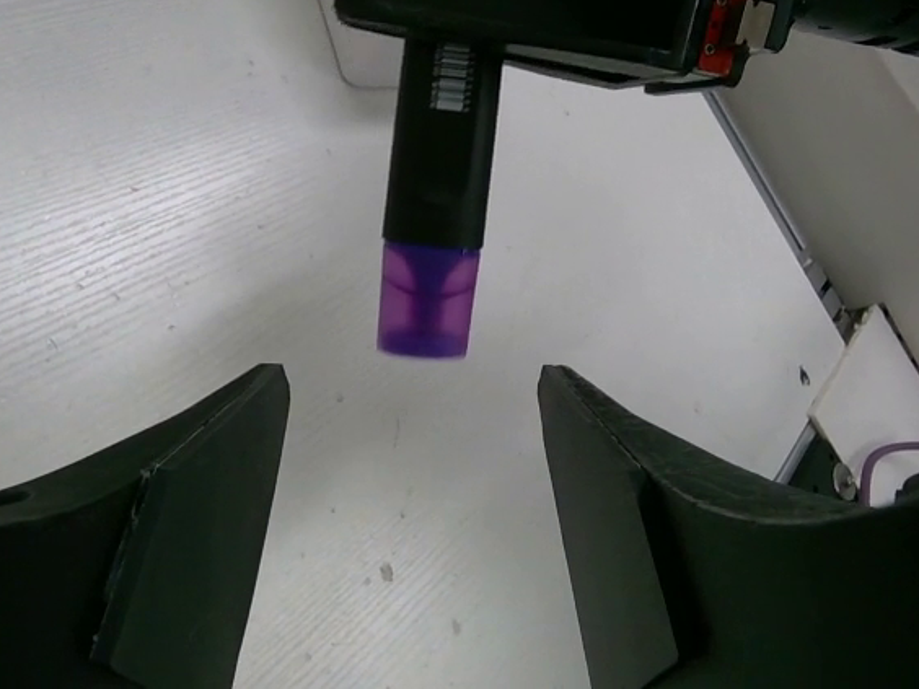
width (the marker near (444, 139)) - 2.5 centimetres.
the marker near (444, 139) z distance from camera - 15.9 centimetres.
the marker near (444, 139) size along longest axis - 8.0 centimetres.
